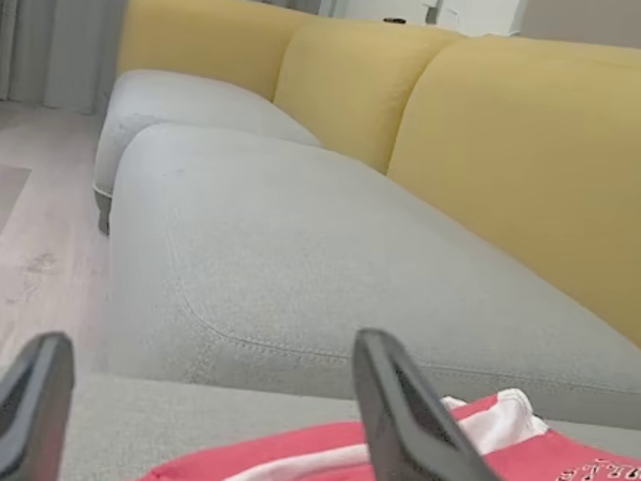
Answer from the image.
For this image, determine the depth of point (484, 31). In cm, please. 207 centimetres
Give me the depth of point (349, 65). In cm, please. 207 centimetres
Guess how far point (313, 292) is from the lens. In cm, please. 70 centimetres
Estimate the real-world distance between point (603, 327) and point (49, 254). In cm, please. 117 centimetres
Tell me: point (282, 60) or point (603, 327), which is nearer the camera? point (603, 327)
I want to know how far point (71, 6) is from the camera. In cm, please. 329 centimetres
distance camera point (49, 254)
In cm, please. 157 centimetres
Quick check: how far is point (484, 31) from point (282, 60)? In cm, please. 92 centimetres
